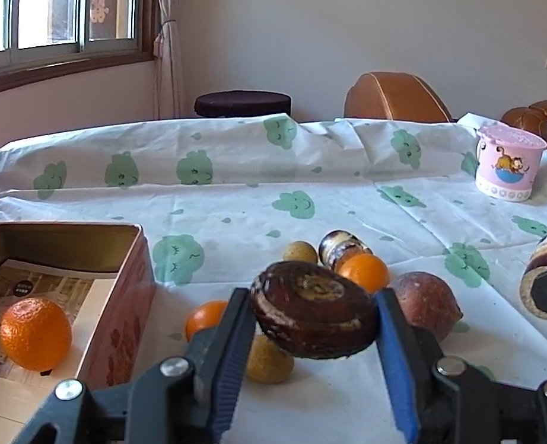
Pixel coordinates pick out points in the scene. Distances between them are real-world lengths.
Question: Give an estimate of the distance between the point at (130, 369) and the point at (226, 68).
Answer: Approx. 100.7 in

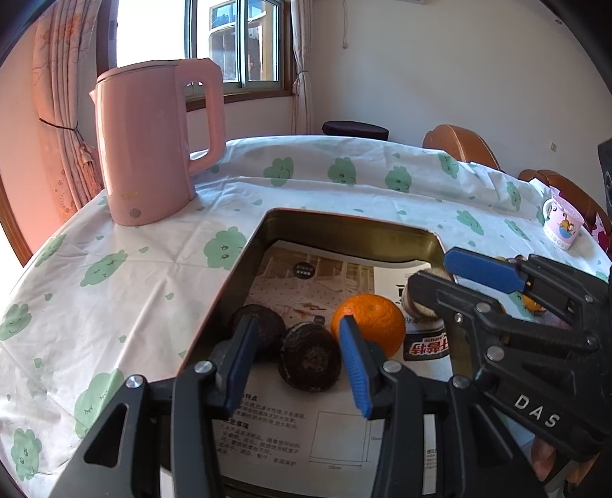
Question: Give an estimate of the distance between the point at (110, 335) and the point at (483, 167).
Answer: Approx. 25.0 in

